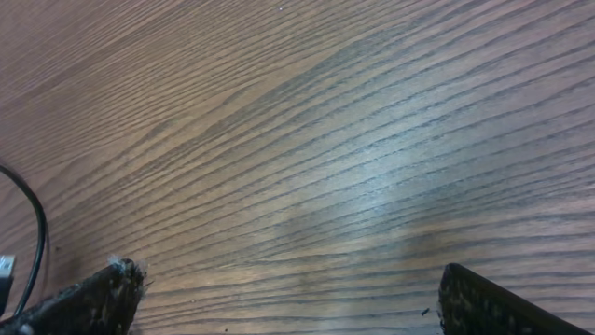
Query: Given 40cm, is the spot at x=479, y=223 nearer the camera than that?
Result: yep
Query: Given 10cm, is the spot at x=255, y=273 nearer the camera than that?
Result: nope
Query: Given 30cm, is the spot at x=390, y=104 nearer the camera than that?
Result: yep
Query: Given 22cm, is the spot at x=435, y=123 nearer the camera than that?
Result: yep
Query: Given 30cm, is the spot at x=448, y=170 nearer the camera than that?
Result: yep
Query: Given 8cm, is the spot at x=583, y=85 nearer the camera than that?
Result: nope
